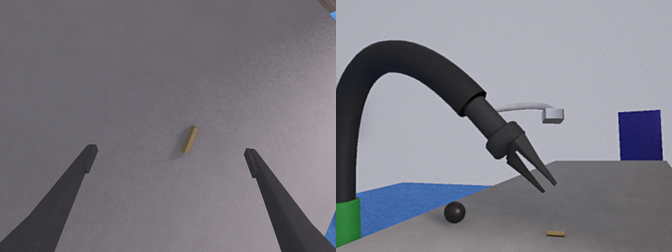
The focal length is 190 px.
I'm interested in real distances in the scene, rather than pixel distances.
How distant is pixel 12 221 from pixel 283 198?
209mm

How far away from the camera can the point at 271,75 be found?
0.234 metres

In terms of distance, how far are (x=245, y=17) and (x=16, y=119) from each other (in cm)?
25.7

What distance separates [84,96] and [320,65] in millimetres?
303

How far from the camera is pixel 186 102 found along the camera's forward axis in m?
0.203

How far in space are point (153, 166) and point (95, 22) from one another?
0.487 feet

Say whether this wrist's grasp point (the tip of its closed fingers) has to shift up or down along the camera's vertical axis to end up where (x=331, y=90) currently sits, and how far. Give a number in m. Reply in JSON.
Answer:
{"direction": "up", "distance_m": 0.066}

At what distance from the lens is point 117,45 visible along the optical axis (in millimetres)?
180

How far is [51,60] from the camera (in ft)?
0.540

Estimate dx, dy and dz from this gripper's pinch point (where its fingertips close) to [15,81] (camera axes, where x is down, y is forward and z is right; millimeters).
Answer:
(-53, 32, -130)

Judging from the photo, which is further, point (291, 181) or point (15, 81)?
point (291, 181)

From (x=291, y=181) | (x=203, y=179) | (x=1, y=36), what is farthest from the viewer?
(x=291, y=181)

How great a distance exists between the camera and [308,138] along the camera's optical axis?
257 millimetres

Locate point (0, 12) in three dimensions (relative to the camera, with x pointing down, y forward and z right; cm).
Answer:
(-9.2, 15.3, -13.6)

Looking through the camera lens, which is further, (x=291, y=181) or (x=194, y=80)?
(x=291, y=181)

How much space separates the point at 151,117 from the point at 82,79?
74mm

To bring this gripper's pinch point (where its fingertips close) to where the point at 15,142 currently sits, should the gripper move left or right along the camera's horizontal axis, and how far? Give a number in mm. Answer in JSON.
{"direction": "left", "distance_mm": 132}

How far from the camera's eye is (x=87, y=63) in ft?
0.567

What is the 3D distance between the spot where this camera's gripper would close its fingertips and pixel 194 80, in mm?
105

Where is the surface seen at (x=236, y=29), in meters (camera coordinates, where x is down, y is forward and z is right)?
(-0.111, 0.216, 0.079)

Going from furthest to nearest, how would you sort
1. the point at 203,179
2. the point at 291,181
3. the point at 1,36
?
1. the point at 291,181
2. the point at 203,179
3. the point at 1,36

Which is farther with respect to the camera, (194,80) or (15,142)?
(194,80)

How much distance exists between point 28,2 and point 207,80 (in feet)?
0.580

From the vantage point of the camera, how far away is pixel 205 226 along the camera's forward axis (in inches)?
8.58

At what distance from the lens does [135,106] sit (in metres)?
0.188

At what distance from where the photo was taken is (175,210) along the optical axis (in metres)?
0.206

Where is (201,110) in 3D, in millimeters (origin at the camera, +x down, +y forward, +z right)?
(-17, 209, 37)
